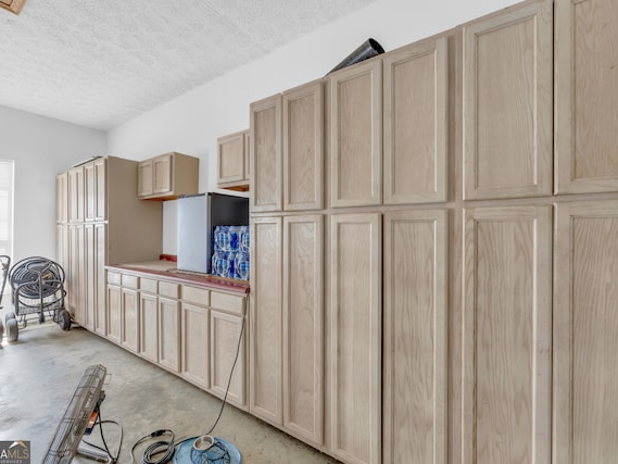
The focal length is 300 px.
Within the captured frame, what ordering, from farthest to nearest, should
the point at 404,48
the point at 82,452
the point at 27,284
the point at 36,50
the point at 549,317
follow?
the point at 27,284
the point at 36,50
the point at 82,452
the point at 404,48
the point at 549,317

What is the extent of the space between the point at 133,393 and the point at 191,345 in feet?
2.10

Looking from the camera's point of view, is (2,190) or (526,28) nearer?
(526,28)

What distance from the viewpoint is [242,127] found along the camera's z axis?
10.7 feet

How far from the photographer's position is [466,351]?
1348 mm

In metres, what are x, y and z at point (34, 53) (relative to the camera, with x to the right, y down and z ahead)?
(-2.69, -1.74, 2.97)

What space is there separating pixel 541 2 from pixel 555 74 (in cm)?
29

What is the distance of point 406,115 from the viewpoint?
1.51 m

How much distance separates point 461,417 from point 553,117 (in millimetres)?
1317

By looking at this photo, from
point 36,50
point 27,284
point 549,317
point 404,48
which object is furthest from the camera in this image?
point 27,284

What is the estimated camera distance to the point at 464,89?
1343 millimetres

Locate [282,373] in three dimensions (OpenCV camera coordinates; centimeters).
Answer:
(-17, 92, 198)

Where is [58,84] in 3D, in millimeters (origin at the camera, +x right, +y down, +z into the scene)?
(-2974, -1750, 3590)

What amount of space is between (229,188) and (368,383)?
2.25m

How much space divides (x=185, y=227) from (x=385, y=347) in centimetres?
227

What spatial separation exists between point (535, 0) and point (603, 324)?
126 cm

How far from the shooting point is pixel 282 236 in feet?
6.52

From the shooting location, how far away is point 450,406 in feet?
4.60

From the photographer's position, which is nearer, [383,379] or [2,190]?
[383,379]

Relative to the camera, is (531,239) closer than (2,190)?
Yes

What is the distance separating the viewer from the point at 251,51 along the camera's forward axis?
9.76 feet

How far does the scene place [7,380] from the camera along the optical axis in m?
2.78

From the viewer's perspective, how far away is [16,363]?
315cm
